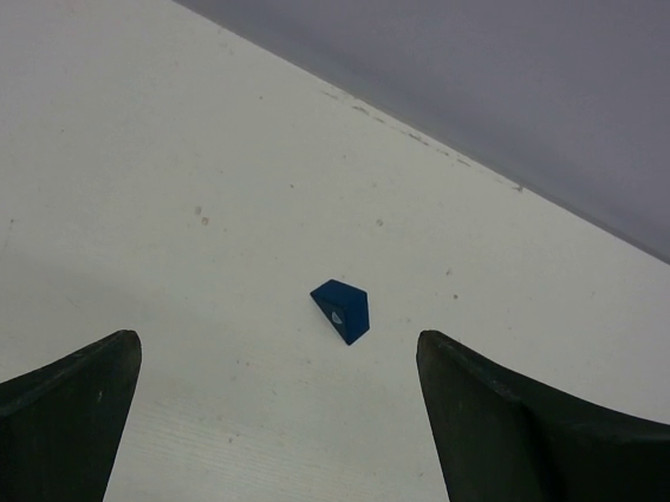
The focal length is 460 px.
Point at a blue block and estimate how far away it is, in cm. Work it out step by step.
Location: (343, 310)
Opposite edges: (328, 281), (366, 331)
Size in the image = sqrt((366 - 328)^2 + (331 - 281)^2) = 63 px
Actual size ≈ 5.5 cm
Depth = focal length * actual size / size in the image = 460 * 5.5 / 63 = 40.2 cm
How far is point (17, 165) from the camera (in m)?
0.348
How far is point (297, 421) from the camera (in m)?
0.353
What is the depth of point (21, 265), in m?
0.320
